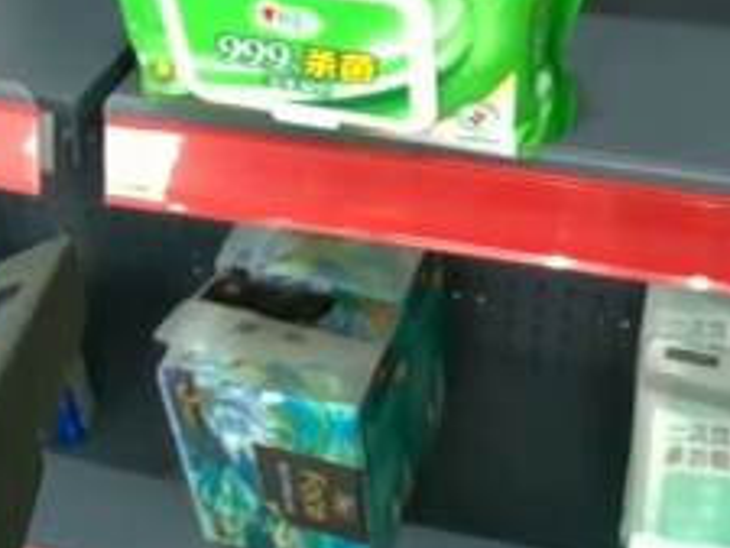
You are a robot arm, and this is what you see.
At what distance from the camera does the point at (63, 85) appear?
~487 mm
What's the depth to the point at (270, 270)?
~697 mm
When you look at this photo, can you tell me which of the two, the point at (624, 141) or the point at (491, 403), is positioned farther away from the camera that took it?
the point at (491, 403)
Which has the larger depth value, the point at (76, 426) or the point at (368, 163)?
the point at (76, 426)
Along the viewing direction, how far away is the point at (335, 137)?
~458 mm
